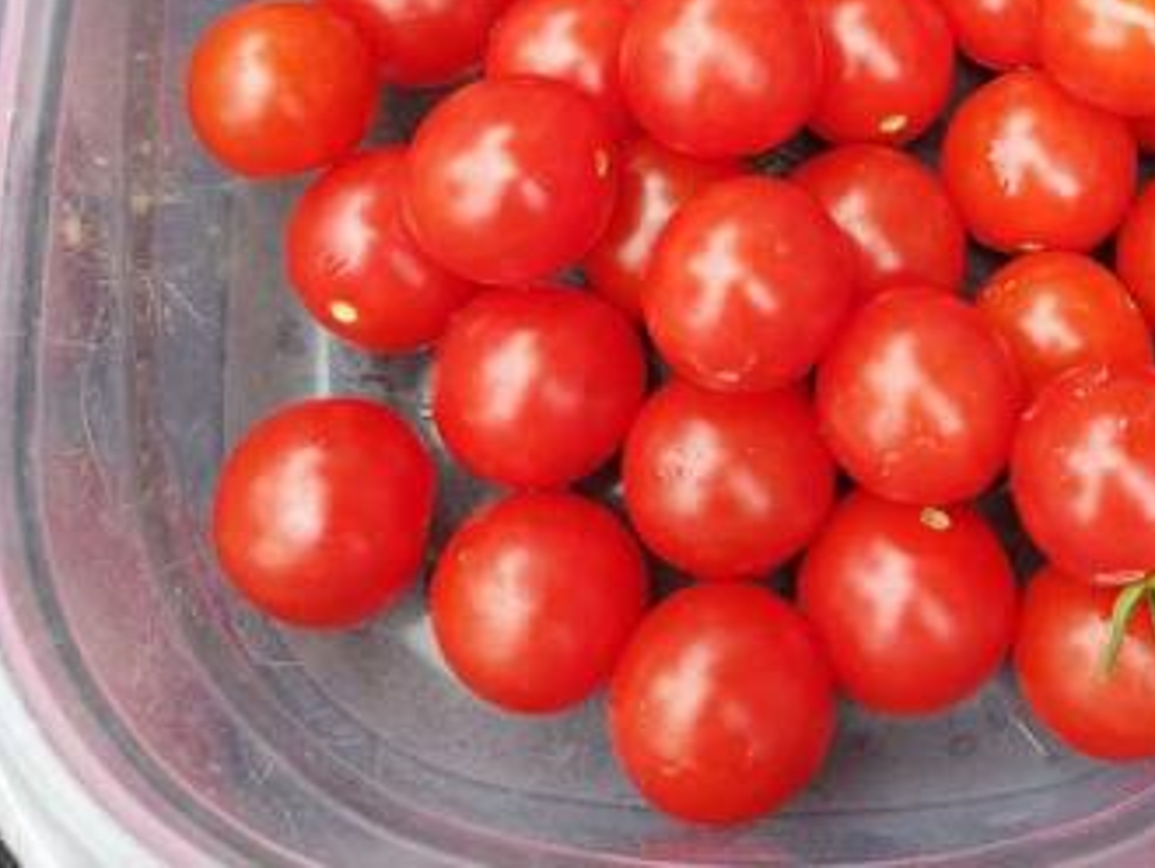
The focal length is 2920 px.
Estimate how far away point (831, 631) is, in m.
0.32
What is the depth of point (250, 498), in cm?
32.3
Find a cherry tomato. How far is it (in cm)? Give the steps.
Position in the image: (726, 705)
Opposite edges: (698, 820), (747, 582)
Size in the image = sqrt((747 - 698)^2 + (820 - 582)^2) = 243 px
Real size: about 2.6 cm
Distance from the camera = focal length * real size / size in the image = 2920 * 2.6 / 243 = 31.2 cm
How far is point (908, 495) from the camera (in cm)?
31.6
